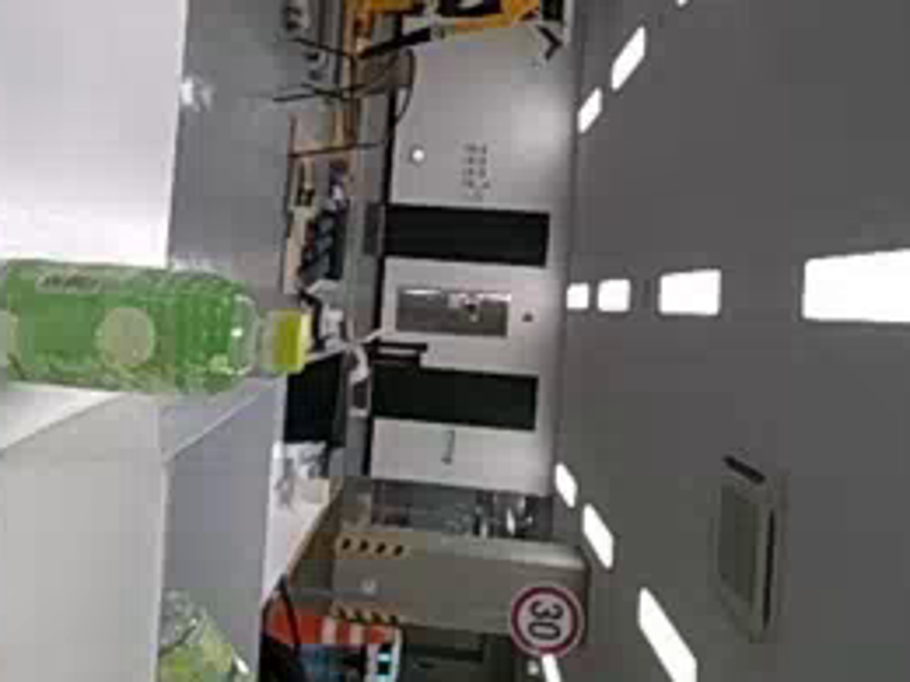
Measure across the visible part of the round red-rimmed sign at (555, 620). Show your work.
Actual size ≈ 44.0 cm
Edge pixels: (512, 620), (582, 620)
Size in pixels = 582 - 512 = 70 px
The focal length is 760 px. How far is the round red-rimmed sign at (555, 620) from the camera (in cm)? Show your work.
Distance = focal length × actual size / size in pixels = 760 × 44.0 / 70 = 477.7 cm
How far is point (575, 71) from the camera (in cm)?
795.6
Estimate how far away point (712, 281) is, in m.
4.803
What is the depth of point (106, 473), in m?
0.378
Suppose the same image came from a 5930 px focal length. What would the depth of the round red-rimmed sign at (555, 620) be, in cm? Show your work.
Distance = focal length × actual size / size in pixels = 5930 × 44.0 / 70 = 3727.4 cm
